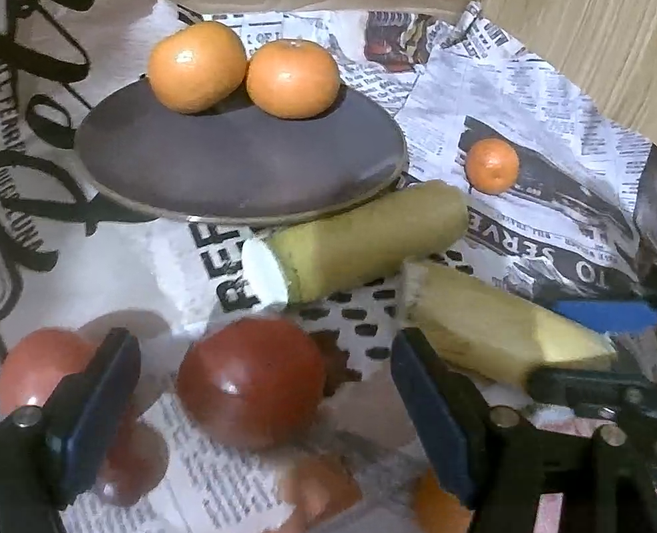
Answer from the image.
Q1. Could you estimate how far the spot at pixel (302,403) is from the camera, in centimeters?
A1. 12.8

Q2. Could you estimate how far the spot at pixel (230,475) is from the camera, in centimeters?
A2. 13.3

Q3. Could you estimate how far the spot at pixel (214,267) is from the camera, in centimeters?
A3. 18.8

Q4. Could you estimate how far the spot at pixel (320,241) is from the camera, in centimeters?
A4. 16.8

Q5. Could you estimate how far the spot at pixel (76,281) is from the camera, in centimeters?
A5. 16.6

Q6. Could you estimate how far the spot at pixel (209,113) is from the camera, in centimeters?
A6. 25.5

